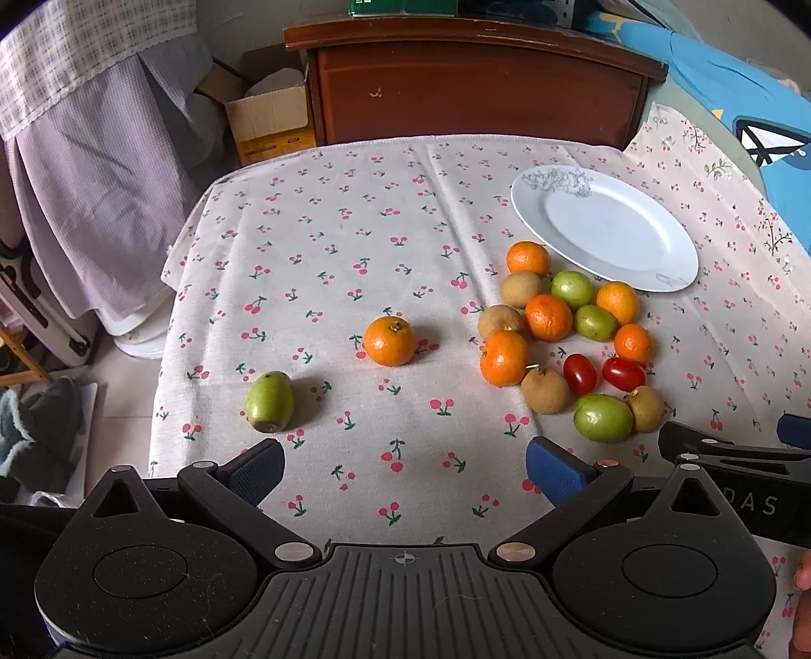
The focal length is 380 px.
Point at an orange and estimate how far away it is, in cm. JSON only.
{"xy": [390, 341], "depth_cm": 21.7}
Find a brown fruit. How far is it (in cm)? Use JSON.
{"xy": [545, 390], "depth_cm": 19.8}
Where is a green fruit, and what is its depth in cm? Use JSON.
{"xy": [268, 403], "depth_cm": 19.1}
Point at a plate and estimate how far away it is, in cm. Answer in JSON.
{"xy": [603, 225], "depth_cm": 32.3}
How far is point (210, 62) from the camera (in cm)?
44.0
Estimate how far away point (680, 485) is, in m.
0.071
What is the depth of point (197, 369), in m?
0.227
